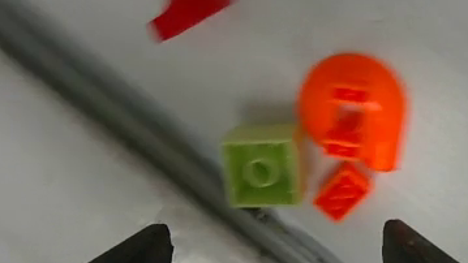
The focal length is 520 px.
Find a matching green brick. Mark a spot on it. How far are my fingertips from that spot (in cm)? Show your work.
Where the fingertips would meet: pixel (276, 233), depth ≈ 14.9 cm
Matching green brick: pixel (261, 155), depth ≈ 21.9 cm
Ahead = object depth - fingertip depth = 21.9 - 14.9 = 7.0 cm
Right of the fingertips ≈ -0.9 cm
Down from the fingertips ≈ -2.4 cm
Straight-line distance = √(ahead² + right² + down²) = √(7.0² + (-0.9)² + (-2.4)²) = 7.5 cm
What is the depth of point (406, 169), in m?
0.227
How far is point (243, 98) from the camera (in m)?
0.230
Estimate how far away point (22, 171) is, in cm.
27.4
